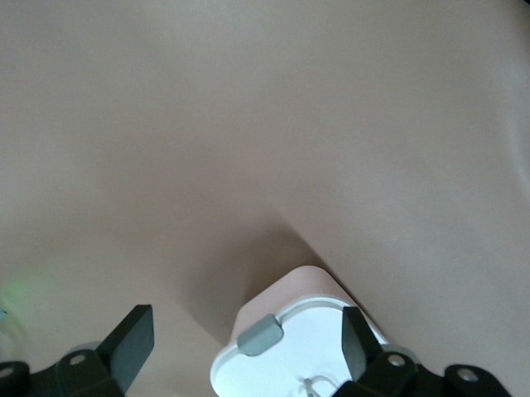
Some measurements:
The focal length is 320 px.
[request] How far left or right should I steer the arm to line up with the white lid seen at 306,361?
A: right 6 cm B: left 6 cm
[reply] A: right 6 cm
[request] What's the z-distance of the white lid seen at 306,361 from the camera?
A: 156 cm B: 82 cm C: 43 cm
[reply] C: 43 cm
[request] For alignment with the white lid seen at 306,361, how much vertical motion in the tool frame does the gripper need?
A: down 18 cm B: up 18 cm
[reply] A: down 18 cm
